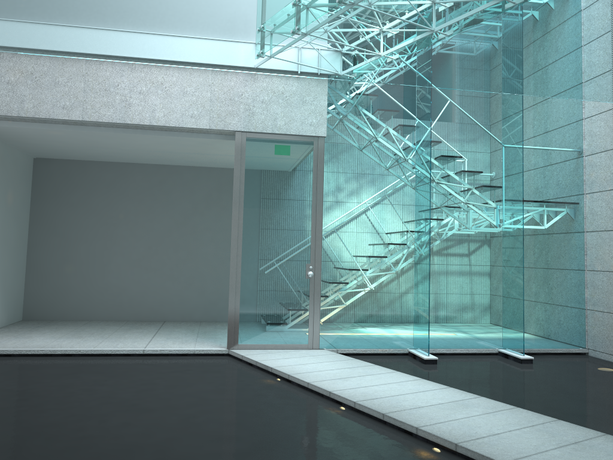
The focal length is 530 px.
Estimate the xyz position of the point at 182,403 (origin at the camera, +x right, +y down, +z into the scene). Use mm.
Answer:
(-773, 1202, 3316)

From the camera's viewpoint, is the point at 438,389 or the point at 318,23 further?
the point at 438,389

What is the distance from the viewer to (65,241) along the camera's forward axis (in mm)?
6604

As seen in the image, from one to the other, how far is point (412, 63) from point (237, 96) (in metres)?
3.19

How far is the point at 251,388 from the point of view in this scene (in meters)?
3.75

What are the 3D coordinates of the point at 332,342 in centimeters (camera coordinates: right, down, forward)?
(25, 125, 507)

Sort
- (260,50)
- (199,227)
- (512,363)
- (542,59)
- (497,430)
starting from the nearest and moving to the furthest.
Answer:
(260,50) → (542,59) → (497,430) → (512,363) → (199,227)

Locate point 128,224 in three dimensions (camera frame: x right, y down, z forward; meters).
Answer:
(-2.26, 0.17, 6.75)

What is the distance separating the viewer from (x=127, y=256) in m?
6.71

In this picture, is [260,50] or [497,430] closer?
[260,50]

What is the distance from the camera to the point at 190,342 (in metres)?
5.23

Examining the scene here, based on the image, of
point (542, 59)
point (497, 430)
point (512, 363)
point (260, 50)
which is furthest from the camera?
point (512, 363)

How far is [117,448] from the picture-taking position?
8.33 feet

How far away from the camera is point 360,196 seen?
206 inches

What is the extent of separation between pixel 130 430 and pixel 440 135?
397 centimetres

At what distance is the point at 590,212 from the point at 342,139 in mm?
2730

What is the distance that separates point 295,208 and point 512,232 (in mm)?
2164

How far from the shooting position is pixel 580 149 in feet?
18.6

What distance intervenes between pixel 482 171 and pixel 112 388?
3979mm

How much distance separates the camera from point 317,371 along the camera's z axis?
13.4 feet

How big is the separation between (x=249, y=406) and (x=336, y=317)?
1.91 m

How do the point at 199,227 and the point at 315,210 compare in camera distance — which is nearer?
the point at 315,210

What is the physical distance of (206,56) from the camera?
1979 mm
